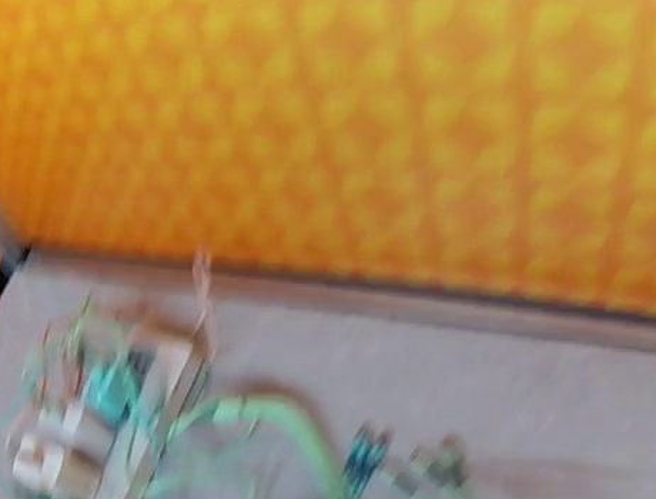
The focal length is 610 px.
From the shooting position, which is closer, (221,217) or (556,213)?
(556,213)

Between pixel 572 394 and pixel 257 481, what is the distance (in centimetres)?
26.5

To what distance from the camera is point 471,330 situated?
0.507 m

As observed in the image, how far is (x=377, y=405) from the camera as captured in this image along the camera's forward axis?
1.574 feet

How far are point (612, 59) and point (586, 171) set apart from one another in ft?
0.313

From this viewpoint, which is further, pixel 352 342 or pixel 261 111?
pixel 352 342

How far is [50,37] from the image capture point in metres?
0.457

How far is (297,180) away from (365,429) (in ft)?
0.696

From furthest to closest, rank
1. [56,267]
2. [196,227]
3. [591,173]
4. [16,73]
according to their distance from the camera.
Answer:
[56,267] → [196,227] → [16,73] → [591,173]

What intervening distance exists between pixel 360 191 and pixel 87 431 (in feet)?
0.980

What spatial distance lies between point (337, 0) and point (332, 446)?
33.4 centimetres

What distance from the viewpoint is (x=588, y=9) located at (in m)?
0.310

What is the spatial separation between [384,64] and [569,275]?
9.43 inches

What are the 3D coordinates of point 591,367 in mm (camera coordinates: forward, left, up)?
(456, -216, -95)

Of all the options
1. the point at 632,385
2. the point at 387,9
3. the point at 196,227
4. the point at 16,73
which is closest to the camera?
the point at 387,9

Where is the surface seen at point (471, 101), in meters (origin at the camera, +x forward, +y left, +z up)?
(0.391, -0.095, 0.101)

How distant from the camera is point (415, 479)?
17.00 inches

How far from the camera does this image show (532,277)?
49.8 cm

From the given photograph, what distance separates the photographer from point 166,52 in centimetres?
44.0

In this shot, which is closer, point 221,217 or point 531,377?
point 531,377

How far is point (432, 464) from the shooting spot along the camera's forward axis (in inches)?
17.17

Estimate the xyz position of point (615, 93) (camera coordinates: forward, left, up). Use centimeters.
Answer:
(34.4, -18.1, 10.4)

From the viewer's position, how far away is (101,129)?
527mm
